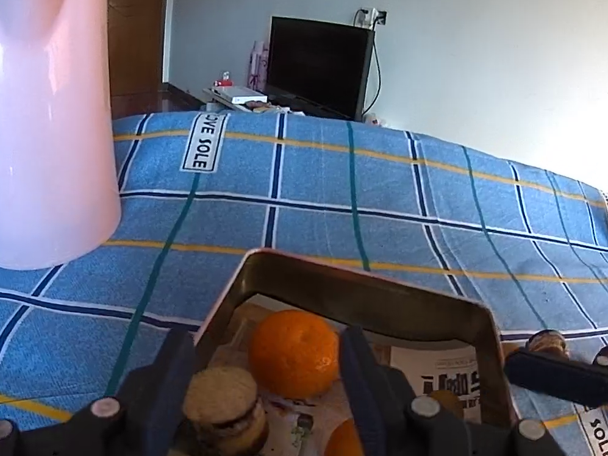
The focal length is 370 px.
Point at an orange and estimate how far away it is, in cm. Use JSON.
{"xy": [293, 351], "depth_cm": 16.7}
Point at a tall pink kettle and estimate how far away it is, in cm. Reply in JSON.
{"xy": [29, 62], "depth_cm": 17.4}
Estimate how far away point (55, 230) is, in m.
0.239
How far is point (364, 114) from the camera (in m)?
1.672
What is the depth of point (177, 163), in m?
0.362
